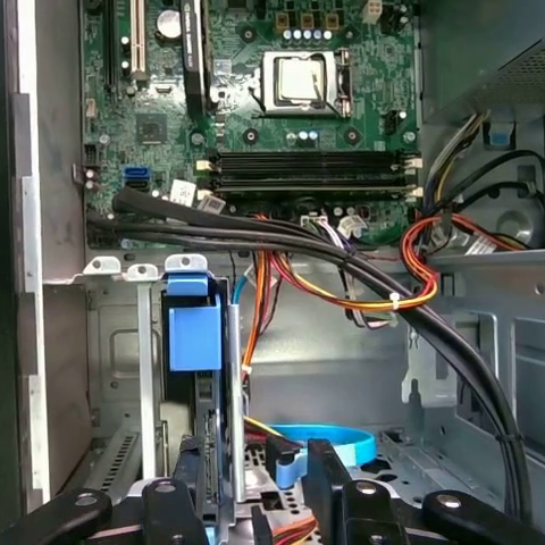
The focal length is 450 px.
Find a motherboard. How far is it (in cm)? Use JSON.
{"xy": [271, 107], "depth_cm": 32.2}
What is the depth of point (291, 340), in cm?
34.5
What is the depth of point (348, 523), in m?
0.089
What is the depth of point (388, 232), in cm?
33.4
